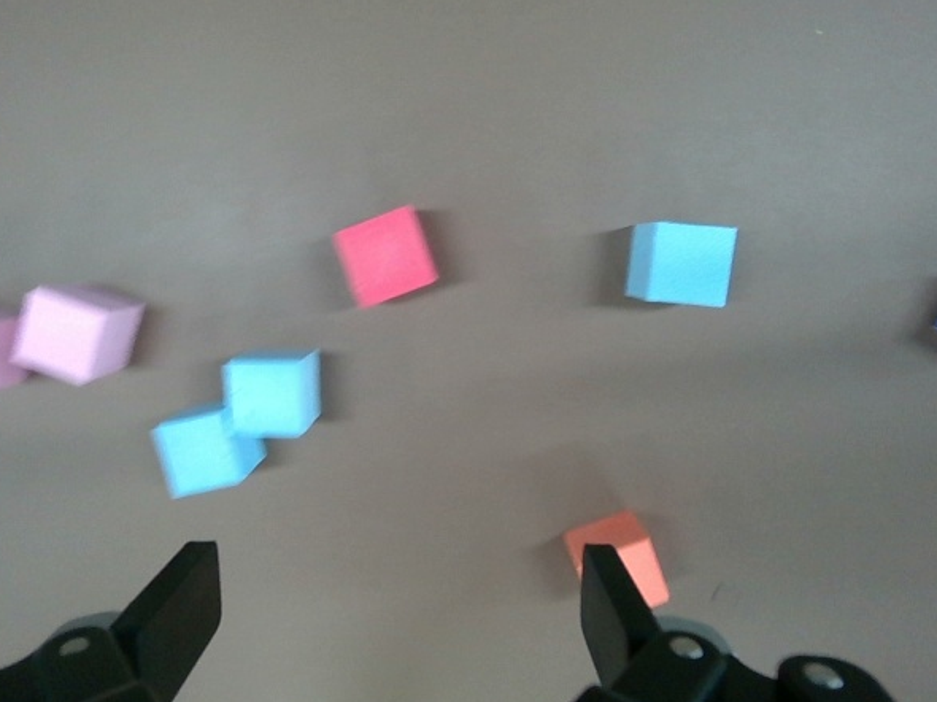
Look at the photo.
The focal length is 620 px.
Quick one: in the hand's frame, is the pink block at pixel (x=386, y=259) up or down from the tool line, and how far?
Answer:
Up by 10.1 centimeters.
How far is the orange block at pixel (x=621, y=531) from my fingertips?
Answer:
Approx. 41.6 centimeters.
What's the planar correction from the current tool axis to the light blue foam cube at pixel (x=682, y=261)?
Answer:
Right by 19.3 centimeters and up by 10.0 centimeters.
How much lateral travel brings the tool tip in line with the pink block at pixel (x=386, y=259)?
Answer:
Left by 3.0 centimeters.
In gripper-forward terms, how far away is the light blue foam cube at pixel (x=682, y=261) from the tips?
Answer:
Approx. 30.8 centimeters.
Before grasping the light blue block at pixel (x=202, y=458), should you move the gripper right? Reply YES or NO.
Answer:
NO.
